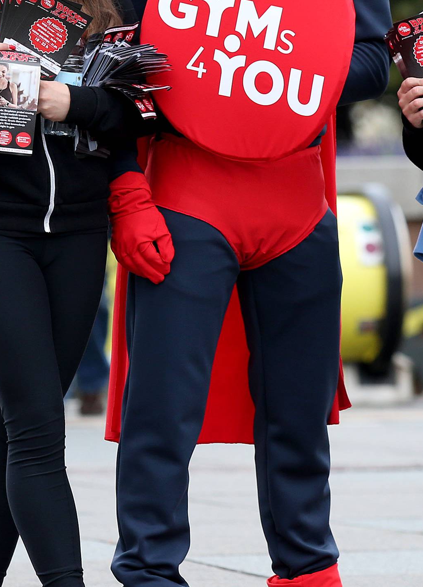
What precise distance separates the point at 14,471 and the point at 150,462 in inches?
17.5

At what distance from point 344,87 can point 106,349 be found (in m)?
14.6

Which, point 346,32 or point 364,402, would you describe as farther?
point 364,402

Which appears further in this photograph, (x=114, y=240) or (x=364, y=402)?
(x=364, y=402)

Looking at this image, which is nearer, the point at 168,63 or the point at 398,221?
the point at 168,63

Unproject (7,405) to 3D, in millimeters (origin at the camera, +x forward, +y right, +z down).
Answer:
(7573, -462, 253)

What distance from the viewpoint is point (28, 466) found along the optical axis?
24.8 ft

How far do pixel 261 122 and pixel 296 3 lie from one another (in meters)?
0.33

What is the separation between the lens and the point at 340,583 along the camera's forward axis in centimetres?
829

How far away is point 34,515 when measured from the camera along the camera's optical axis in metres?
7.53

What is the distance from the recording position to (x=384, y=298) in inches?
926

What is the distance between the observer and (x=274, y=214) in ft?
26.7

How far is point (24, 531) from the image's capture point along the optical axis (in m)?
7.56

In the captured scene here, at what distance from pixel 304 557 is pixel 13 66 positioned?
150 cm

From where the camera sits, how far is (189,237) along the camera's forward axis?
7990 mm

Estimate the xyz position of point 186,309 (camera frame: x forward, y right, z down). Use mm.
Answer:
(7959, -60, 38)

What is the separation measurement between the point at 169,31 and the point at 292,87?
33 centimetres

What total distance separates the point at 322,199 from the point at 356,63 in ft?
1.17

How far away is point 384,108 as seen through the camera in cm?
4741

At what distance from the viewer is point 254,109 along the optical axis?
804 cm

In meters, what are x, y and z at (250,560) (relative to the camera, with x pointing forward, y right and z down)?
(11.06, 0.13, 0.88)
